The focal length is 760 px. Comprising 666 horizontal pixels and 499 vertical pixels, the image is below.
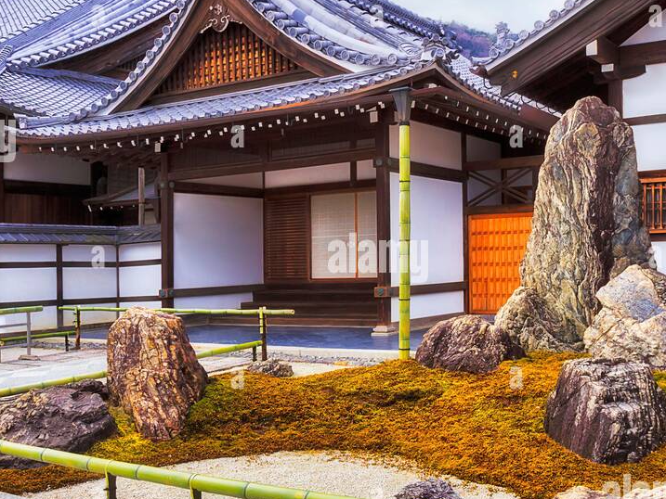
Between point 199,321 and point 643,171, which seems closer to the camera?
point 643,171

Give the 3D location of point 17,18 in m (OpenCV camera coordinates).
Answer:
(-10.17, -7.45, 25.97)

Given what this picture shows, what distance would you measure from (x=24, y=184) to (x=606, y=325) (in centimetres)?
1552

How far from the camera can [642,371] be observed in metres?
5.57

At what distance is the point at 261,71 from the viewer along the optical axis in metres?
16.3

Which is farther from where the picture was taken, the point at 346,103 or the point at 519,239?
the point at 519,239

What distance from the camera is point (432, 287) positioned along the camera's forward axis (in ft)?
49.8

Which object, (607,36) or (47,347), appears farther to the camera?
(47,347)

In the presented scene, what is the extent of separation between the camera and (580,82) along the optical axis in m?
14.3

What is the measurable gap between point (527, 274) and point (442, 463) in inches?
151

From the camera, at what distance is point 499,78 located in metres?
13.1

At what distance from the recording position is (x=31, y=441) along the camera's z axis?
6453 mm

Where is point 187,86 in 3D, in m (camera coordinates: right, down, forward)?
(-3.19, -3.57, 17.35)

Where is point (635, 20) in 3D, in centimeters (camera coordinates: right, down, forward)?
(496, -374, 1251)

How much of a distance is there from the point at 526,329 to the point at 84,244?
12096mm

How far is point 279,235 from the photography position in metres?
18.6

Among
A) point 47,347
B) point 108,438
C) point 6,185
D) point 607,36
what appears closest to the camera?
point 108,438

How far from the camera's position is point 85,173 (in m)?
20.8

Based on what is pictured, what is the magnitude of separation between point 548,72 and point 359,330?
19.1 ft

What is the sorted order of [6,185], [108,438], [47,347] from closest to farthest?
[108,438]
[47,347]
[6,185]

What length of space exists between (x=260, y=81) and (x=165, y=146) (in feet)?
8.31

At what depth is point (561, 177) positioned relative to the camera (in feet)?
29.4

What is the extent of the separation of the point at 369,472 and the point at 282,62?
1167cm
